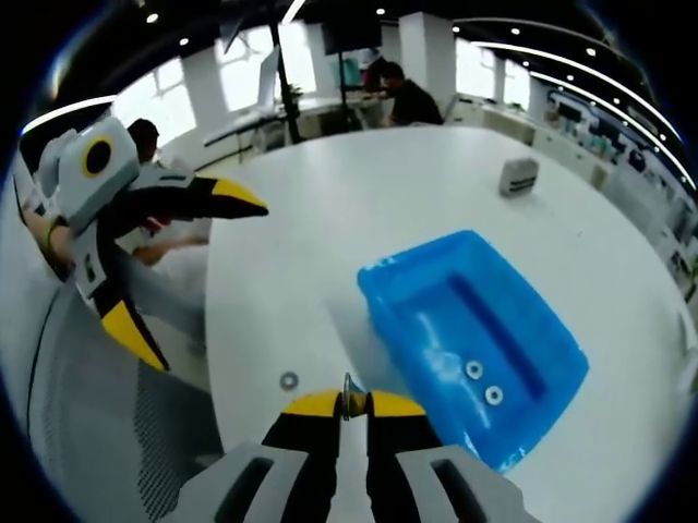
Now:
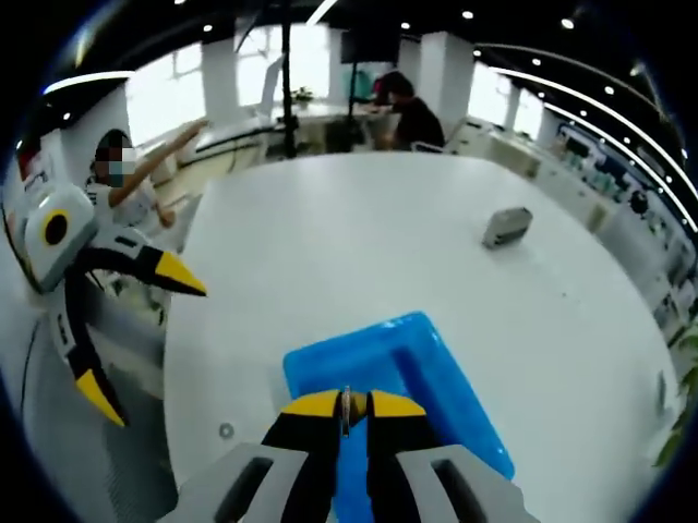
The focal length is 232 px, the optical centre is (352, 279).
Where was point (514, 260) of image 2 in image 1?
[529, 207]
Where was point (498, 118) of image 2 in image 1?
[488, 91]
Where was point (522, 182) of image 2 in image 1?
[523, 146]
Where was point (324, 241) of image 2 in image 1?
[356, 198]
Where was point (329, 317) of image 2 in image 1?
[379, 255]
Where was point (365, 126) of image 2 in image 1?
[360, 114]
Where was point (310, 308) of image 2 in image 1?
[358, 251]
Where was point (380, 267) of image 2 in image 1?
[414, 213]
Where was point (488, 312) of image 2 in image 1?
[518, 243]
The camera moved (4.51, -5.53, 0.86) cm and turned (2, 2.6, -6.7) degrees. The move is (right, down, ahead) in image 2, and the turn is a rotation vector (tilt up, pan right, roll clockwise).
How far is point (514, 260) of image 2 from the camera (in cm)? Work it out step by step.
Same point in image 1: (529, 207)
Lens distortion: too large to triangulate
Depth ≈ 33.4 cm
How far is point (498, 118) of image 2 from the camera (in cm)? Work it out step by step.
Same point in image 1: (488, 91)
Lens distortion: too large to triangulate
Depth ≈ 315.7 cm
